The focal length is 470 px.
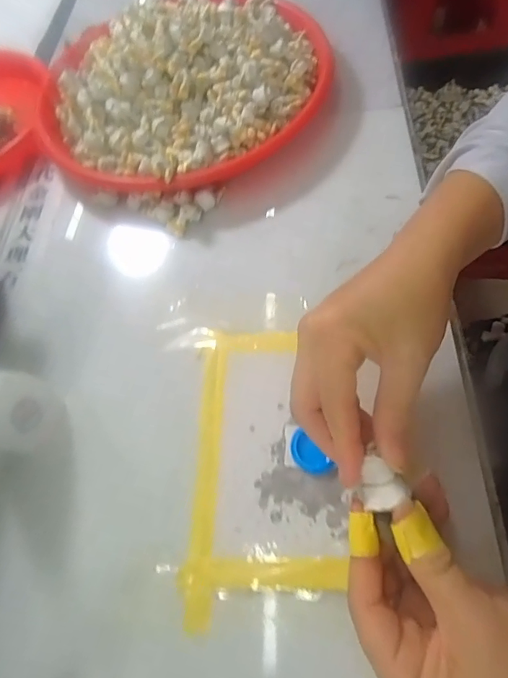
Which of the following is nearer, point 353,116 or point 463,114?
point 353,116

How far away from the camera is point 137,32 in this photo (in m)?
0.426

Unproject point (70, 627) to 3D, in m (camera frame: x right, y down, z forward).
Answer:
(-0.098, 0.150, 0.287)

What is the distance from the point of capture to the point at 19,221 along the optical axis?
433 mm

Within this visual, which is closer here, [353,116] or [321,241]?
[321,241]

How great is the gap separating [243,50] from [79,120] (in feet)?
0.557

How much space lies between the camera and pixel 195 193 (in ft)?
1.258

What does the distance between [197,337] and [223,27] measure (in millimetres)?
309

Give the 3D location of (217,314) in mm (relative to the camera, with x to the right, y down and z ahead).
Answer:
(-27, -22, 354)

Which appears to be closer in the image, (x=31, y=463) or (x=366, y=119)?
(x=31, y=463)

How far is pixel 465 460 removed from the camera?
294 millimetres

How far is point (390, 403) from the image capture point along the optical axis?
22.7 cm

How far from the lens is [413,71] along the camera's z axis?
0.651m

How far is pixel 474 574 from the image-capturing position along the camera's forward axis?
0.268 meters

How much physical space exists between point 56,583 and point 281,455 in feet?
0.477

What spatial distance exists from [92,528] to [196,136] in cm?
30.2

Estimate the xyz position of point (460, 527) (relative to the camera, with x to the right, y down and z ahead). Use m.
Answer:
(0.116, 0.102, 0.281)

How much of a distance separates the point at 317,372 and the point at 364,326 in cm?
3.3

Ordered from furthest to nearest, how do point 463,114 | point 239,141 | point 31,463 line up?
1. point 463,114
2. point 239,141
3. point 31,463

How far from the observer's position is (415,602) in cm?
24.1

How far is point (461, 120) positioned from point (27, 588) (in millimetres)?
753

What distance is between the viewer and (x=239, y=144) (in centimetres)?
38.9

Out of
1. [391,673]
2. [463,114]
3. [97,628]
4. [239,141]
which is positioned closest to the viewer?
[391,673]
